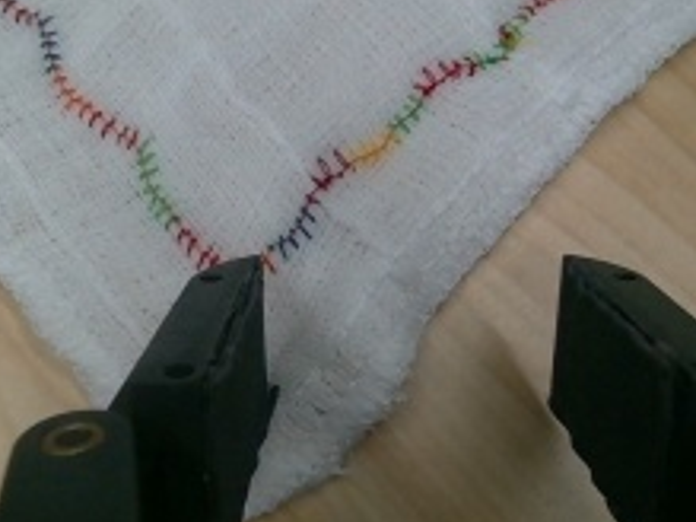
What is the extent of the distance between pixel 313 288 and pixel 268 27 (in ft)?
0.180

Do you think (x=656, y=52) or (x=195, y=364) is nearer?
(x=195, y=364)

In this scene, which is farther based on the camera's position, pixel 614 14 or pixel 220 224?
pixel 614 14

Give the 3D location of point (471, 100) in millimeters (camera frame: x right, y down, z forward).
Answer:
(24, -31, 134)

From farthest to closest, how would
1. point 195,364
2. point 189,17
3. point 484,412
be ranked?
point 189,17
point 484,412
point 195,364

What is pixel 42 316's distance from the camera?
0.375 feet

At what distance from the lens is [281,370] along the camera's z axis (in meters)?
0.114

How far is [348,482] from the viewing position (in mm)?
109

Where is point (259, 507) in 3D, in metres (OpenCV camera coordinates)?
(-0.014, 0.038, 0.107)

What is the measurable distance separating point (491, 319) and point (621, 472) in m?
0.046

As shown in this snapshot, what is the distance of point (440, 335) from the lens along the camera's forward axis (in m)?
0.118

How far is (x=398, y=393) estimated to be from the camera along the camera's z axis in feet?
0.375

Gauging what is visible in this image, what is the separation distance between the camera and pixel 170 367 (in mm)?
70

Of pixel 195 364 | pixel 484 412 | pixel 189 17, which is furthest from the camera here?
pixel 189 17

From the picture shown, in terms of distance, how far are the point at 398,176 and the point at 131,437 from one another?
0.076m

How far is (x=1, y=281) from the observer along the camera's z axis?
0.116 metres

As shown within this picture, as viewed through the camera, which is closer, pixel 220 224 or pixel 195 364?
pixel 195 364

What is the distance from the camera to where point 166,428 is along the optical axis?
0.068 meters

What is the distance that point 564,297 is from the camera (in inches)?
3.64

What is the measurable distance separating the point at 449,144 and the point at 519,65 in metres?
0.024

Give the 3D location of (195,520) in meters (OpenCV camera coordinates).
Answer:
(-0.015, 0.026, 0.070)

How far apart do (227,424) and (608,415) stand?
0.142ft
